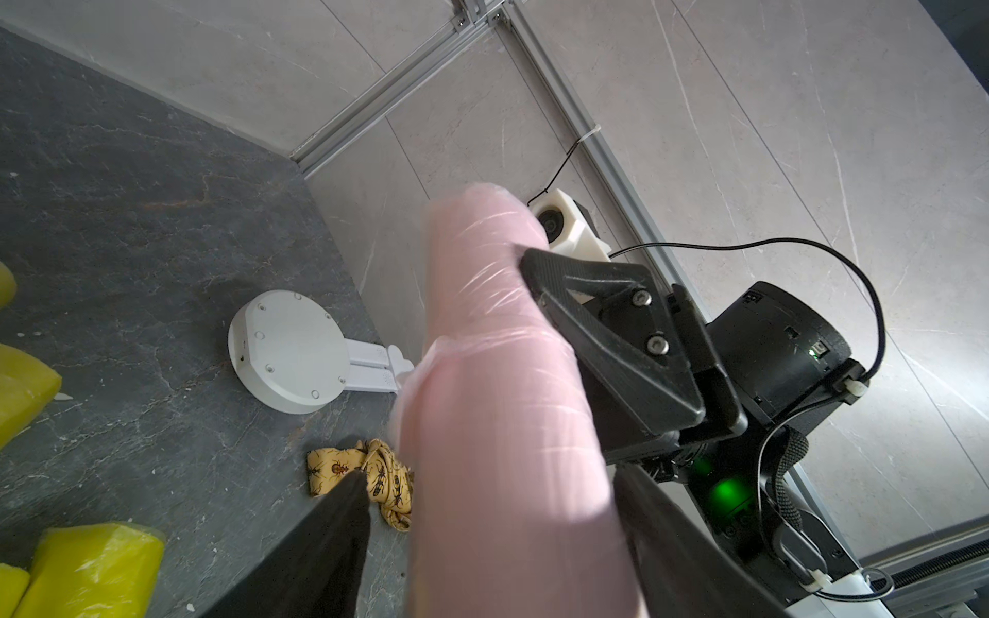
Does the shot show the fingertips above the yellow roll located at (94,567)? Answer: yes
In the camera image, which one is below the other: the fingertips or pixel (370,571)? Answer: pixel (370,571)
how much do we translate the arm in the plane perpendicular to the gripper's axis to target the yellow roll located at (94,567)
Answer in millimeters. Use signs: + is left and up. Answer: (206, -110)
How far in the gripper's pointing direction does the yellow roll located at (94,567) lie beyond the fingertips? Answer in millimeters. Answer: 38
